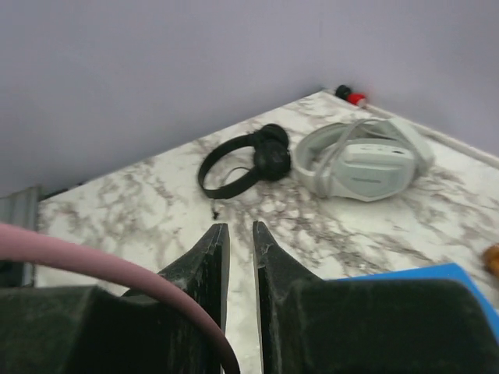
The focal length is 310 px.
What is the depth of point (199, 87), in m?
0.701
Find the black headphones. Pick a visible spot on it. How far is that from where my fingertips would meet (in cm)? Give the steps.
Where the fingertips would meet: pixel (239, 229), depth ≈ 14.9 cm
Black headphones: pixel (269, 142), depth ≈ 53.3 cm
Ahead = object depth - fingertip depth = 53.3 - 14.9 = 38.4 cm
Right of the fingertips ≈ 3.6 cm
Down from the fingertips ≈ -10.1 cm
Straight-line distance = sqrt(ahead^2 + right^2 + down^2) = sqrt(38.4^2 + 3.6^2 + (-10.1)^2) = 39.9 cm
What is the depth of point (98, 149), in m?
0.667
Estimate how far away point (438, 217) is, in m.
0.432
